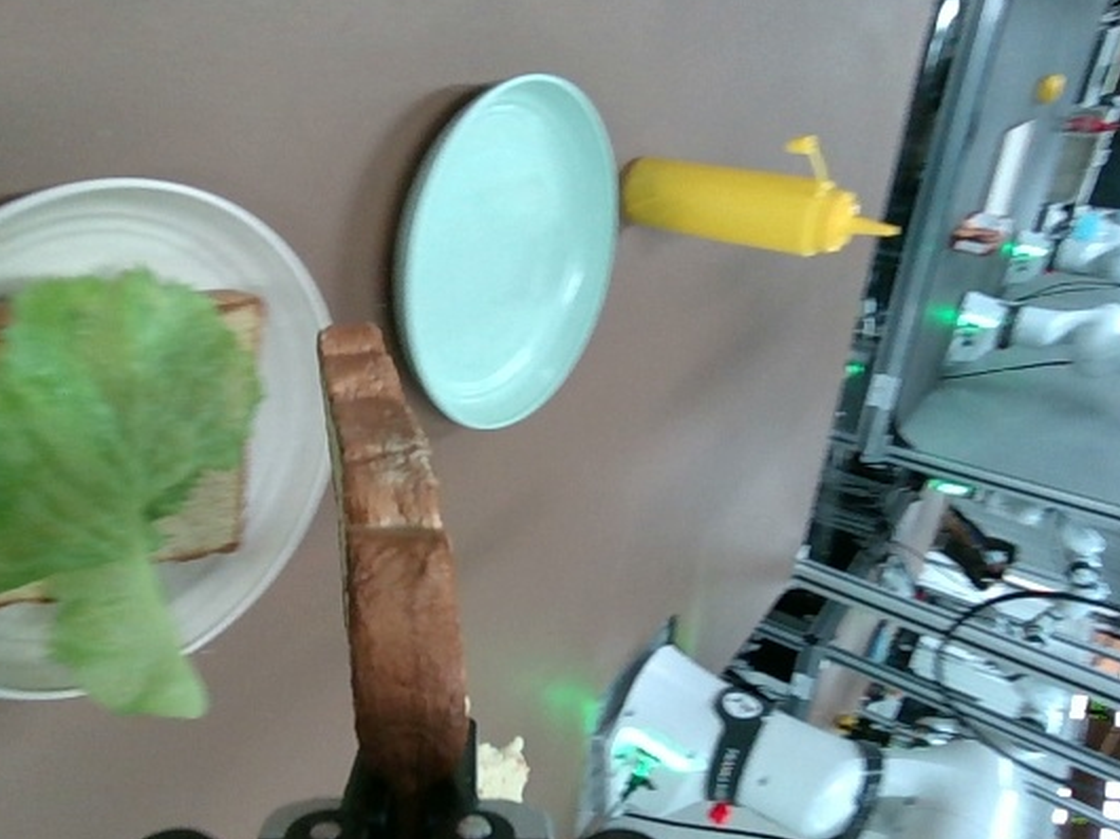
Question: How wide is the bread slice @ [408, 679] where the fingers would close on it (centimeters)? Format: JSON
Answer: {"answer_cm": 1.7}

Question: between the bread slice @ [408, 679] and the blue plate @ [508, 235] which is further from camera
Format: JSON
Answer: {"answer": "blue plate"}

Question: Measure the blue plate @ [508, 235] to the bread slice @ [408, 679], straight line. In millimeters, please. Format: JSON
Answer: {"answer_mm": 398}

